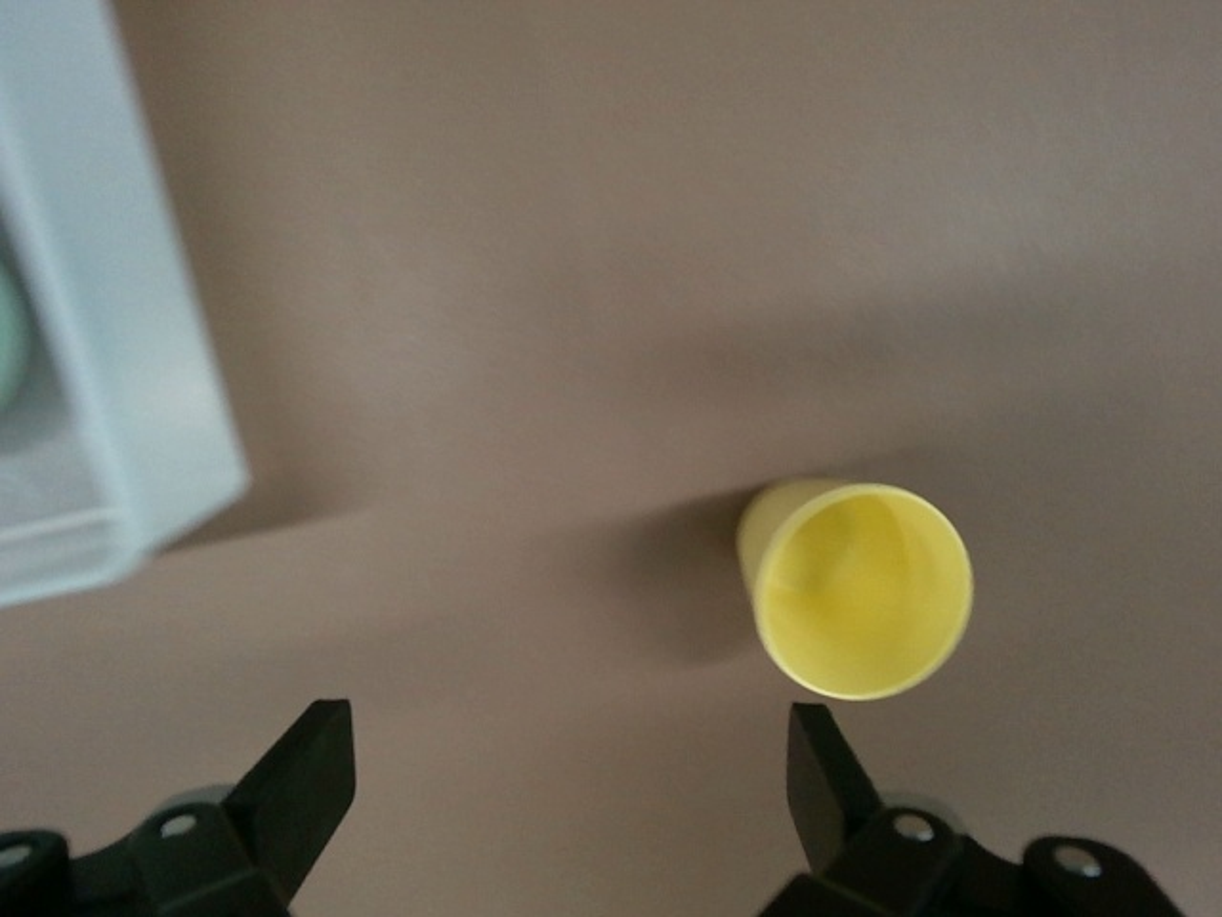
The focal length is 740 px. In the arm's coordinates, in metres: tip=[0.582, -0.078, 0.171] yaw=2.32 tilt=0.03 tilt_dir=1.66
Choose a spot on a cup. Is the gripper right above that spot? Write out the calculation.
Cup: pixel (854, 568)
Where the gripper would land: (584, 562)
Gap right in the picture ≈ 0.120 m
Gap up in the picture ≈ -0.003 m
Picture right, in the arm's axes = (cos(yaw), sin(yaw)) = (cos(2.32), sin(2.32)) = (-0.681, 0.732)
Picture up, in the arm's axes = (-sin(yaw), cos(yaw)) = (-0.732, -0.681)
Move = gap right × picture right + gap up × picture up = 0.120 × (-0.681, 0.732) + (-0.003) × (-0.732, -0.681) = (-0.080, 0.090) m
New position = tip + move = (0.582, -0.078) + (-0.080, 0.090) = (0.502, 0.012) m
Length of the move = √((-0.080)² + 0.090²) = 0.120 m
Lined up (within 0.02 m)? 0.120 ≥ 0.02, so no
